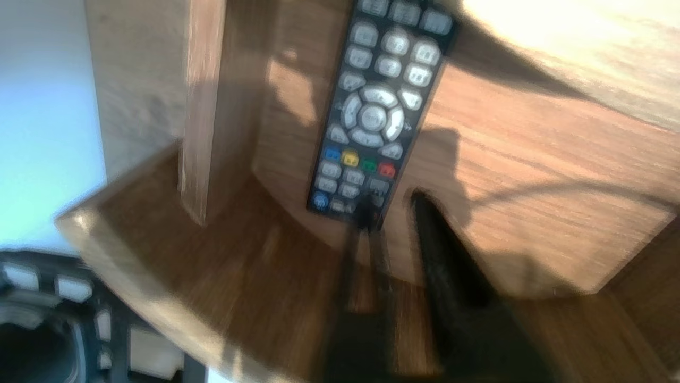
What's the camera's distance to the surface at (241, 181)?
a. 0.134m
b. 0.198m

b. 0.198m

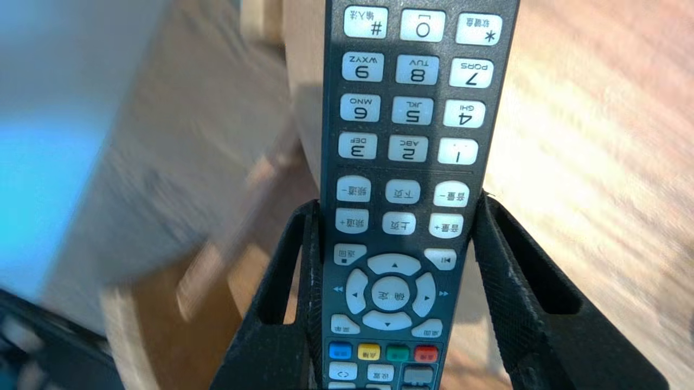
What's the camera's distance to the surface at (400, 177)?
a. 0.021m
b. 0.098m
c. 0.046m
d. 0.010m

b. 0.098m

